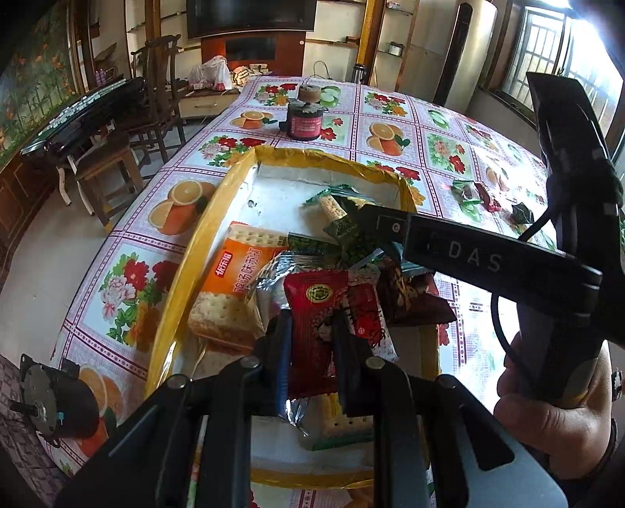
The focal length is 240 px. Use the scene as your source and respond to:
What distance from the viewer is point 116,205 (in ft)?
3.779

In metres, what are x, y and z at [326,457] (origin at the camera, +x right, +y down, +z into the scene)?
(0.011, 0.136, 0.123)

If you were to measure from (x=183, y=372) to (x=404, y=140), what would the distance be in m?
0.453

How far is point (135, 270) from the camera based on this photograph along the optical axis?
188 mm

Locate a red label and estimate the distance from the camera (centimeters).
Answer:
[305, 117], 31.7 centimeters

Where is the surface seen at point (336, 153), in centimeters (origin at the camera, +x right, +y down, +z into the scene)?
(3.8, -15.7, 33.4)

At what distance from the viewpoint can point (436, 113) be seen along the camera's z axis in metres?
0.417

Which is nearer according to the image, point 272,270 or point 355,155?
point 272,270

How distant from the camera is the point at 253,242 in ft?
0.650

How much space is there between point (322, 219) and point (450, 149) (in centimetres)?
32.5

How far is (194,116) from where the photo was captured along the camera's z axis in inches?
68.59

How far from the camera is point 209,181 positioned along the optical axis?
0.878 ft

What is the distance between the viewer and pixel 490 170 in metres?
0.352

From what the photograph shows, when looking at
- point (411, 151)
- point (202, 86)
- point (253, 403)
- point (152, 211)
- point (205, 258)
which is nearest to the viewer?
point (253, 403)

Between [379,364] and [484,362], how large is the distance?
186 millimetres

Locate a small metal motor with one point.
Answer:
(58, 402)

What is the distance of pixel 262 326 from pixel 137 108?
176.6 centimetres

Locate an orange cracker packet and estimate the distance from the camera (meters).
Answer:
(238, 273), 0.168 meters

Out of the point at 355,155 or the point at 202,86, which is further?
the point at 202,86

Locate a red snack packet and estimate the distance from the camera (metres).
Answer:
(312,308), 0.112 metres

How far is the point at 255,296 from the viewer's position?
0.135 m
